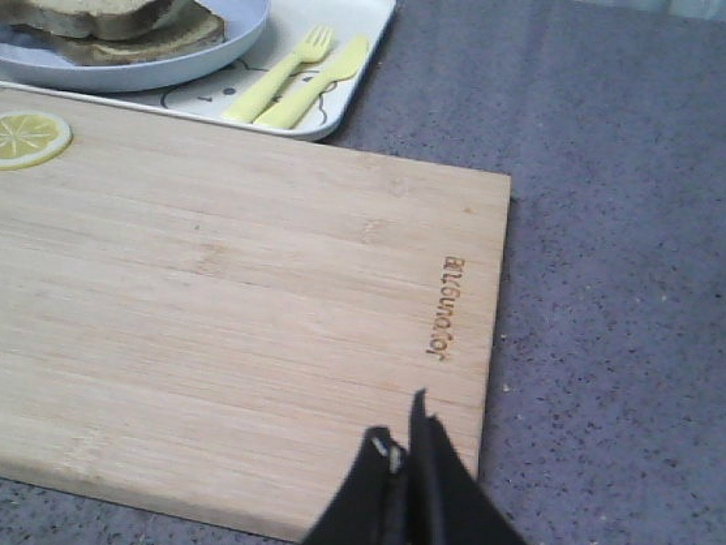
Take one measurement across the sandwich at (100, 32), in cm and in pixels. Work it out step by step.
Real size: about 14.1 cm
Endpoints: (26, 32), (223, 32)
Size in pixels = 223 - 26 = 197 px
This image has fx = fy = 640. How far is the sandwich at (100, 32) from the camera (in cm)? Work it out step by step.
Distance from the camera = focal length * real size / size in pixels = 640 * 14.1 / 197 = 45.8 cm
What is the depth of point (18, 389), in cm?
25.7
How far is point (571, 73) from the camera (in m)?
0.537
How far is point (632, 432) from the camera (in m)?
0.284
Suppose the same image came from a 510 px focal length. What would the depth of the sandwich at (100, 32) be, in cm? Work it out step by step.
Distance from the camera = focal length * real size / size in pixels = 510 * 14.1 / 197 = 36.5 cm
